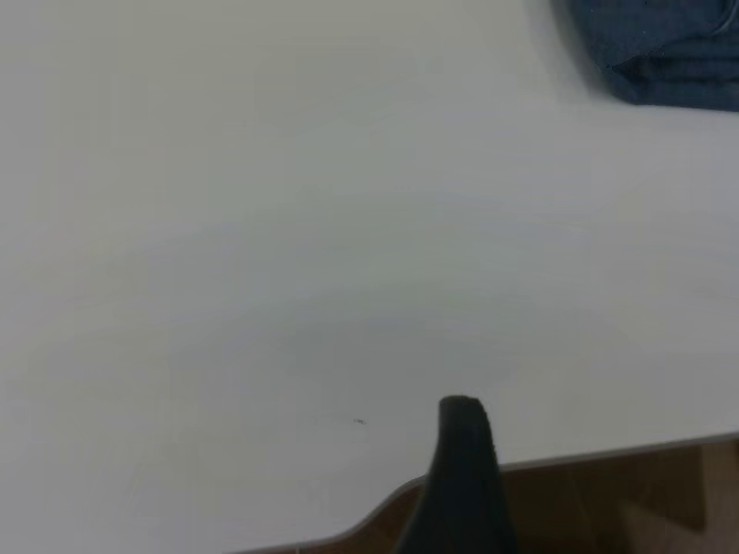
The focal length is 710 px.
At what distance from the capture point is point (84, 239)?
430 mm

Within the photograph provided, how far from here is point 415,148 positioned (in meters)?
0.465

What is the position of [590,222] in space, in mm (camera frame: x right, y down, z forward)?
(137, -41, 455)

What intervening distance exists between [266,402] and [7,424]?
0.459ft

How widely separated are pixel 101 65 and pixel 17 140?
0.238ft

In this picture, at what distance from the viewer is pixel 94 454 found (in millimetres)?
387

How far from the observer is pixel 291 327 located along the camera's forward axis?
1.368 feet

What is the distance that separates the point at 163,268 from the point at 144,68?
14.3cm

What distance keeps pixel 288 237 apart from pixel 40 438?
0.177 m

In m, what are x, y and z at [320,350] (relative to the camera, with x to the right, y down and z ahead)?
(-0.033, 0.038, 0.413)

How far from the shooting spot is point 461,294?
429 mm

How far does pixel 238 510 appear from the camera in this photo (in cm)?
38.0

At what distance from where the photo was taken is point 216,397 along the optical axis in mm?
401

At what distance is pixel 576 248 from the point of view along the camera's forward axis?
447 millimetres

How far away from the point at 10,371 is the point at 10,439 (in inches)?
1.51

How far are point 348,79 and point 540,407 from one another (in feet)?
0.816

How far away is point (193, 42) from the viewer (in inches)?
18.89

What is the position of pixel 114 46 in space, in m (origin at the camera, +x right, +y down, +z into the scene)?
(-0.175, -0.159, 0.476)
